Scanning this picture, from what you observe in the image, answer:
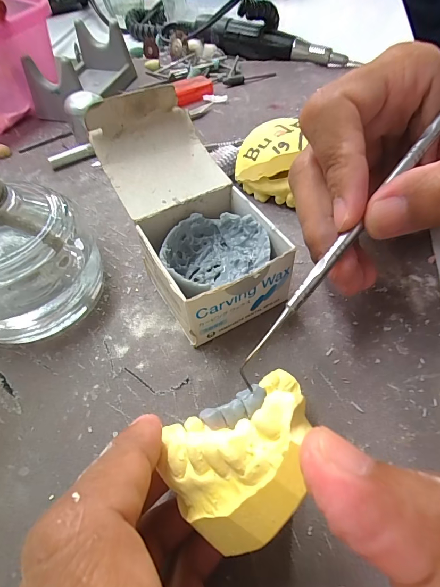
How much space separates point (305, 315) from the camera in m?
0.166

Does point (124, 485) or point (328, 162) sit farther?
point (328, 162)

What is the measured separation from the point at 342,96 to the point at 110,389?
143 millimetres

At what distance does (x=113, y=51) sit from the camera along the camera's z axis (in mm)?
337

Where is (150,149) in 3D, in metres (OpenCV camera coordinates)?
(-0.035, -0.071, 0.179)

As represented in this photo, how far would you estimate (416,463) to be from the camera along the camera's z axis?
120 millimetres

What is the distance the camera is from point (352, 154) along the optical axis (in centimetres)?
12.3

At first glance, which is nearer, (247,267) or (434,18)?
(247,267)

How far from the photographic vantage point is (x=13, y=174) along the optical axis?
25.6 cm

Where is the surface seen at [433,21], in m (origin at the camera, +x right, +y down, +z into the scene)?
(0.595, -0.746, 1.033)

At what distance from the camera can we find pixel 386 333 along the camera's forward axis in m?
0.157

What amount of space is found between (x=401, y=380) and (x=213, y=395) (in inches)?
3.21

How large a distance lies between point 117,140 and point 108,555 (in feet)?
0.564

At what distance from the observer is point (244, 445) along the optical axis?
0.071 m

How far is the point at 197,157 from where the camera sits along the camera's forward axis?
7.13 inches

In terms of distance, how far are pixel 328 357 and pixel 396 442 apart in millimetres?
43

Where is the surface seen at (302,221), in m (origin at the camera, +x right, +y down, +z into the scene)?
(0.034, -0.028, 0.141)

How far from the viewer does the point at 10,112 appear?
0.300 meters

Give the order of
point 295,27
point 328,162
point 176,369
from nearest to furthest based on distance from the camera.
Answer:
point 328,162
point 176,369
point 295,27

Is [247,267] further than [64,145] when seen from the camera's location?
No

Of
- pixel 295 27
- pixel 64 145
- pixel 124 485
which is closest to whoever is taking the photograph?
pixel 124 485

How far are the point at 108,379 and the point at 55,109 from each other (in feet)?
0.829

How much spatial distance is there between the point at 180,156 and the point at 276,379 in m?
0.123
